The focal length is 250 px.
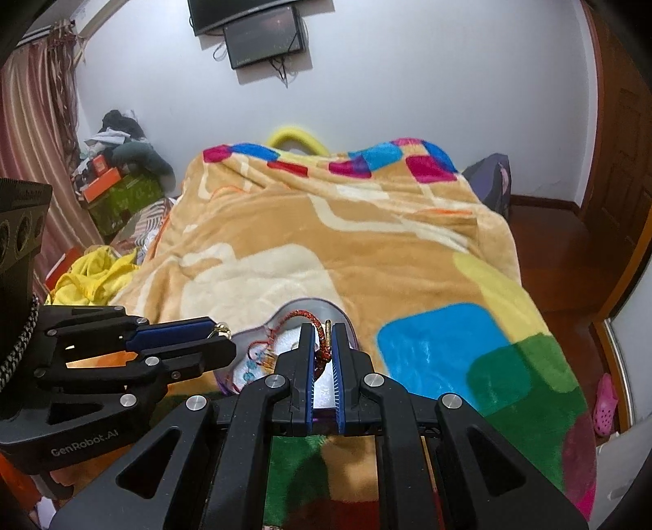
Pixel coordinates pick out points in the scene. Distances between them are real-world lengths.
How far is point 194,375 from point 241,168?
22.40 inches

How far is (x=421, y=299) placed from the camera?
0.204 m

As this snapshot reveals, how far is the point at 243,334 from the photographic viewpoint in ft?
0.563

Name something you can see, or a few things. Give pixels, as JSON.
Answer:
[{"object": "pink shoe", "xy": [605, 403]}, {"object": "bracelet", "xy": [322, 338]}]

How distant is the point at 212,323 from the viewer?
0.469 ft

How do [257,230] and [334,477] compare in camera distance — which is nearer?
[334,477]

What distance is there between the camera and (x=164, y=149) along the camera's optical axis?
4.452 ft

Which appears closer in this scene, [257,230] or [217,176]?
[257,230]

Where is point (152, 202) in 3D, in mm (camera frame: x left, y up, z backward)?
(1165, 476, -1451)

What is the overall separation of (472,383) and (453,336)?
43 mm

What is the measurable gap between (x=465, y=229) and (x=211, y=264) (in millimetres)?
378

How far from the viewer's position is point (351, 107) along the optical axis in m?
1.099

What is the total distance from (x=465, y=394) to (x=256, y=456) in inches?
5.67

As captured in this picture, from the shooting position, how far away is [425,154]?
550 mm

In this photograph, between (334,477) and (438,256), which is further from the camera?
(438,256)

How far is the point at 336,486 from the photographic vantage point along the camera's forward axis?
10.3 centimetres

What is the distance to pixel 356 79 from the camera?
3.238 ft

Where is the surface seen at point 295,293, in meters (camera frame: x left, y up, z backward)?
(0.021, -0.023, -0.241)
